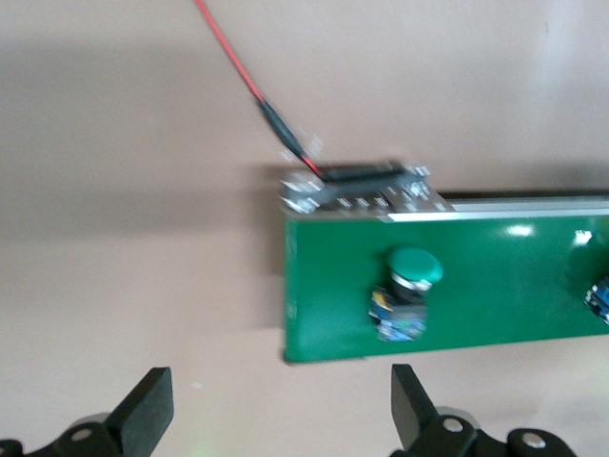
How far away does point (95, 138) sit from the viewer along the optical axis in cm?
28.8

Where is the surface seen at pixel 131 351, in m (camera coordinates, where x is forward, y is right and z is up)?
(0.397, -0.186, -0.132)

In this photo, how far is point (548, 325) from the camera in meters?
0.367

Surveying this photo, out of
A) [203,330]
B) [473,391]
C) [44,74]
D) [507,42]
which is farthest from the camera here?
[473,391]

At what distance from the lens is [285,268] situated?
29.9 centimetres

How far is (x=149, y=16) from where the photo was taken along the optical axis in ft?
0.838

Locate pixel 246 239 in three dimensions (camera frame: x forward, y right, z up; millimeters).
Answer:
(352, -55, -10)

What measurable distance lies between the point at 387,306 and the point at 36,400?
40.2 centimetres

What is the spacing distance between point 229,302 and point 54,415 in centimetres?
25.6

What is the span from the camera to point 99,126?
285 mm

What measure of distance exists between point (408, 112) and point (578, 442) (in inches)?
28.49

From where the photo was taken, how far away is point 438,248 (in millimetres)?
302

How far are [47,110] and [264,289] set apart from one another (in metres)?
0.237

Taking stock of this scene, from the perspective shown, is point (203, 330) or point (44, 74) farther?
point (203, 330)

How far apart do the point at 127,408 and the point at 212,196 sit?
227mm

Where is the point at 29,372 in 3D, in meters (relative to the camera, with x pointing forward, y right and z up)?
(0.391, -0.291, -0.152)

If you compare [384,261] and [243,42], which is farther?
[384,261]

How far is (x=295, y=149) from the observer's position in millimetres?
312

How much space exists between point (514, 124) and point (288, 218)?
0.752 ft

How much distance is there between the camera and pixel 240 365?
1.419 ft

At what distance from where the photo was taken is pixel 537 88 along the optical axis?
1.055ft

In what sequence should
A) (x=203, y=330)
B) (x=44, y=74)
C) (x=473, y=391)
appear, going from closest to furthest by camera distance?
(x=44, y=74) < (x=203, y=330) < (x=473, y=391)

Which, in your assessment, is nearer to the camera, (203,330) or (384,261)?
(384,261)
